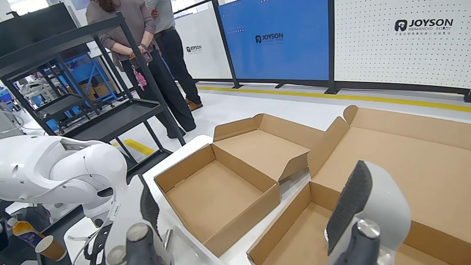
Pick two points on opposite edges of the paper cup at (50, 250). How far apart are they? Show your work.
True size ≈ 9.3 cm
Edge pixels: (40, 240), (60, 259)
Size in pixels = √((60 − 40)² + (259 − 240)²) = 28 px
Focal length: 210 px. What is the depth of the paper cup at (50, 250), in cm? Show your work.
Distance = focal length × true size ÷ size in pixels = 210 × 9.3 ÷ 28 = 69.8 cm
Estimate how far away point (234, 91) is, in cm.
283.6
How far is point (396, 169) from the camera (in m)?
0.404
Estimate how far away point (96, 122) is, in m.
0.810
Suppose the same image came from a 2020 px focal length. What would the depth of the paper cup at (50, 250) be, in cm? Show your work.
Distance = focal length × true size ÷ size in pixels = 2020 × 9.3 ÷ 28 = 670.9 cm
